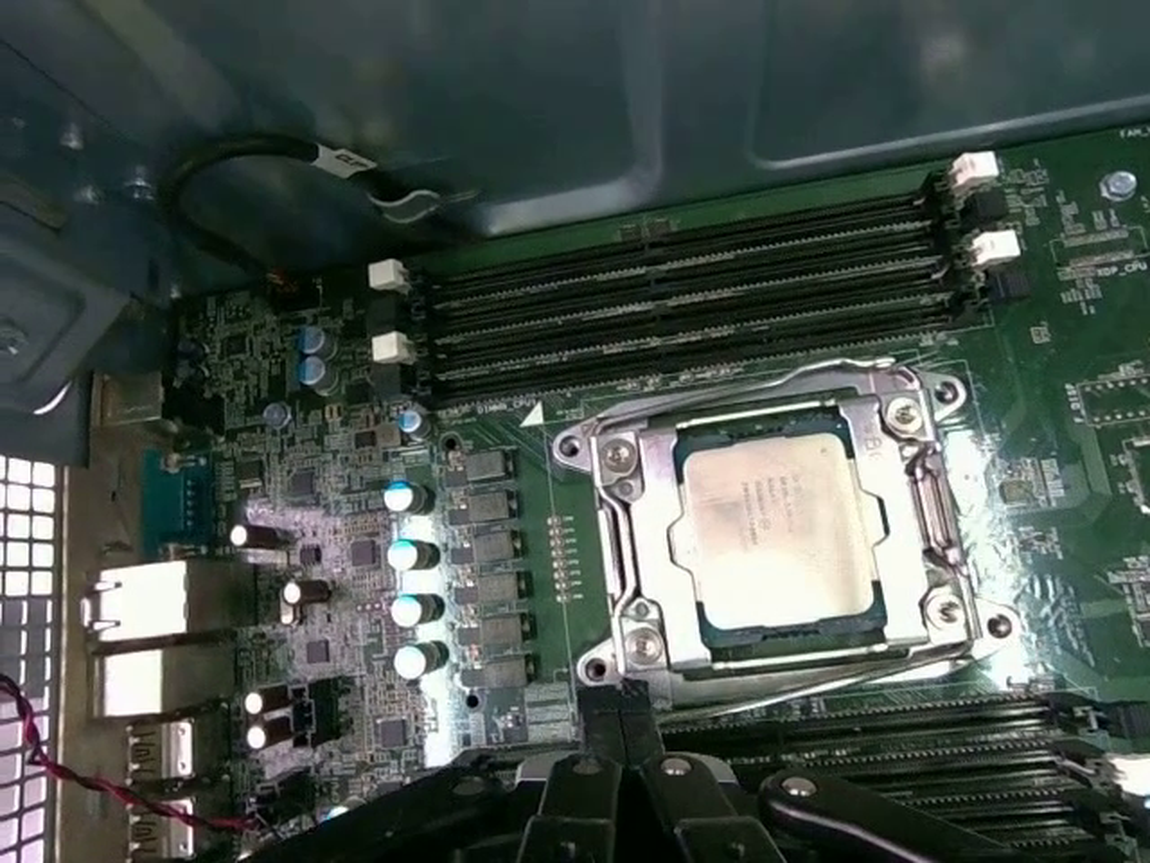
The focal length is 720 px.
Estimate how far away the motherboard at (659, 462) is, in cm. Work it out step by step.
Actual size ≈ 13.5 cm
Opposite edges: (635, 216), (687, 739)
Size in the image = √((687 - 635)² + (739 - 216)²) = 526 px
Distance = focal length × actual size / size in the image = 720 × 13.5 / 526 = 18.5 cm
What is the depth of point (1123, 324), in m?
0.17
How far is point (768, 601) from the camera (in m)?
0.17
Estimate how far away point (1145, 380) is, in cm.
16.9
